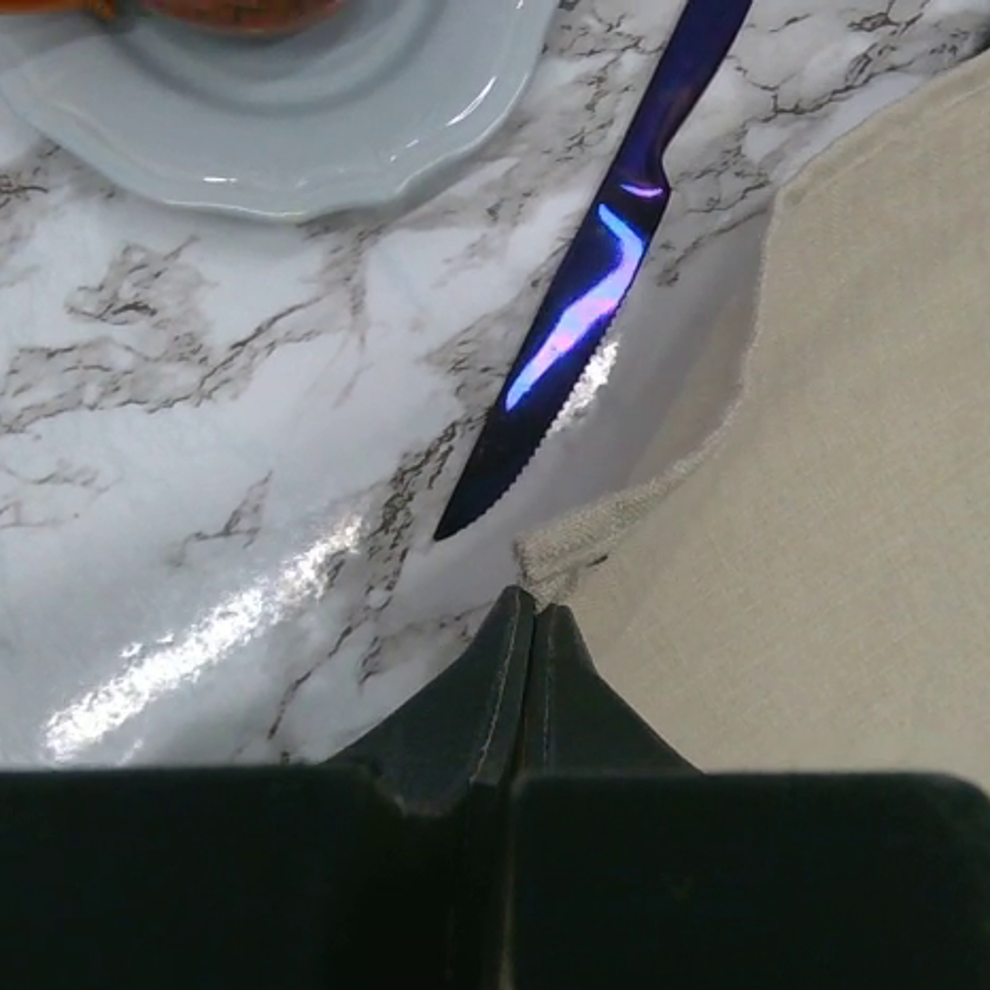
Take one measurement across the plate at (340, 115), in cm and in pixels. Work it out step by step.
True size ≈ 11.3 cm
Edges: (15, 110), (508, 110)
Size in the image = 508 - 15 = 493 px
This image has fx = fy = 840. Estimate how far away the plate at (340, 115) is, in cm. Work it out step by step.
Distance = focal length × true size / size in the image = 840 × 11.3 / 493 = 19.3 cm
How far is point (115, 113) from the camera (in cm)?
19.3
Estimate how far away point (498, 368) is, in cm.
22.9
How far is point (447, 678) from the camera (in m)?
0.103
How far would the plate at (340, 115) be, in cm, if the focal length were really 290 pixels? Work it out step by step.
Distance = focal length × true size / size in the image = 290 × 11.3 / 493 = 6.6 cm
